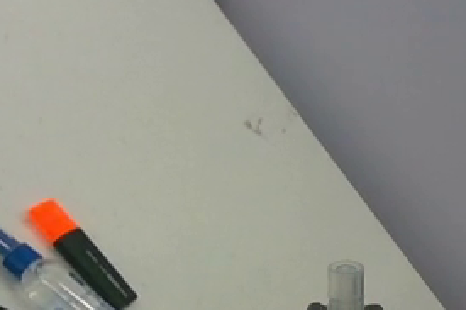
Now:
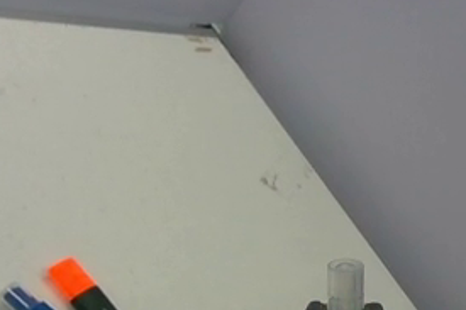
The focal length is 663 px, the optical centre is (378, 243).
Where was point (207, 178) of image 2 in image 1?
[189, 121]
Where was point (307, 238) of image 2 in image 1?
[293, 182]
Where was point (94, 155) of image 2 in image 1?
[71, 95]
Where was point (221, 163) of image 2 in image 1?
[203, 105]
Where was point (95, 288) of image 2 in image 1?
[78, 230]
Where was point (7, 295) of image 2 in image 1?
out of view
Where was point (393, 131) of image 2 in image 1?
[380, 73]
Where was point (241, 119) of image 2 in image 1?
[223, 61]
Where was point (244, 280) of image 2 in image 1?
[231, 224]
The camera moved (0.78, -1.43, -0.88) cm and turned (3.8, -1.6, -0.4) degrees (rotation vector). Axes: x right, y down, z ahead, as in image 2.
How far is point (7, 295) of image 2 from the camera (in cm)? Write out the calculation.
Match in image 1: out of view, so can't triangulate
Estimated depth ≈ 48.4 cm
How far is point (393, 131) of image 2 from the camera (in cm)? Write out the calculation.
Match in image 1: (380, 73)
Lens distortion: small
Corrected for the turn = (380, 73) rotated by (-3.8, 1.6, 0.4) degrees = (399, 119)
Disparity in y = 119 - 131 = -12 px
Pixels from centre = 119 - 243 = -124 px
Depth = (focal length * move down - pixels from centre * move ahead) / disparity = (663 * (-1.43) - (-124) * (-0.88)) / (-12) = (-948.09 - 109.12) / (-12) = -1057.21 / (-12) = 88.1 cm
